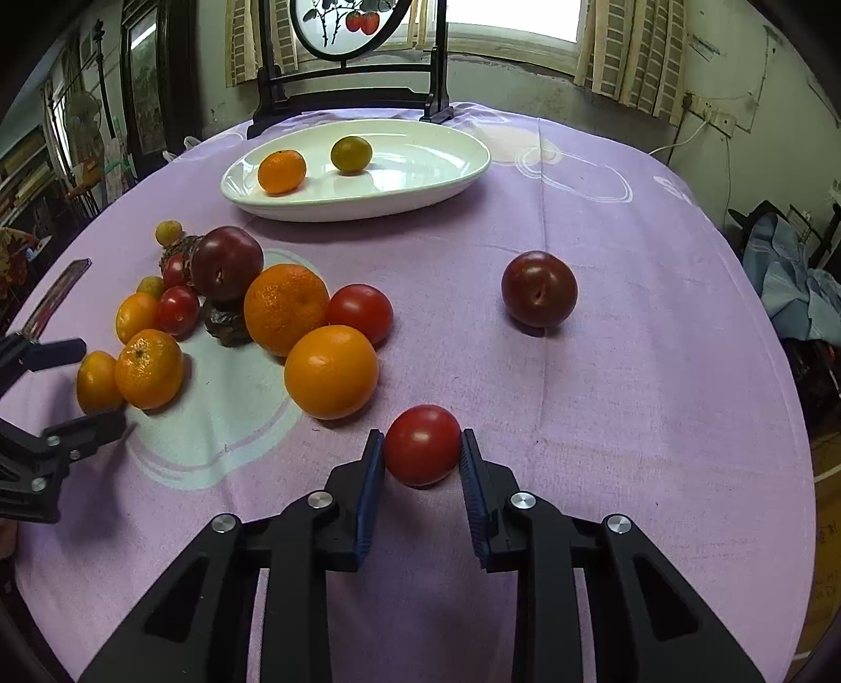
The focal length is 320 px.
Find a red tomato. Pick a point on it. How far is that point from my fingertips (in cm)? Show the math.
Where the fingertips would meet: at (425, 447), depth ≈ 12.9 cm
Red tomato: at (423, 444), depth ≈ 10.5 cm
Ahead = object depth - fingertip depth = 10.5 - 12.9 = -2.4 cm
Right of the fingertips ≈ -0.1 cm
Down from the fingertips ≈ -0.8 cm
Total distance = sqrt(ahead^2 + right^2 + down^2) = sqrt((-2.4)^2 + (-0.1)^2 + (-0.8)^2) = 2.5 cm
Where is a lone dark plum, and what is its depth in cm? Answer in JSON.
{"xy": [539, 289], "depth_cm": 14.8}
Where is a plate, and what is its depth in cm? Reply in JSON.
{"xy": [447, 163], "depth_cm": 28.9}
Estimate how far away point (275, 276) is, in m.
0.13
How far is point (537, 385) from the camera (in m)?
0.15
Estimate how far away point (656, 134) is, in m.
0.65
